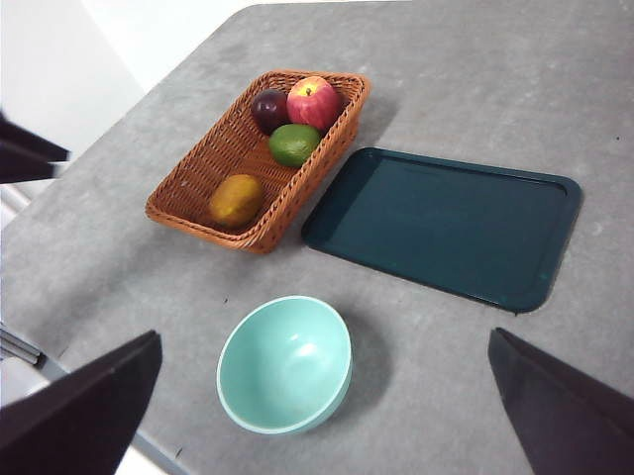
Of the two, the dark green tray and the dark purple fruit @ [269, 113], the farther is the dark purple fruit.
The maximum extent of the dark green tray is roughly 26.5 cm.
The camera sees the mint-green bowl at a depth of 42.4 cm.
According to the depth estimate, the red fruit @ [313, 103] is 55.6 cm from the camera.
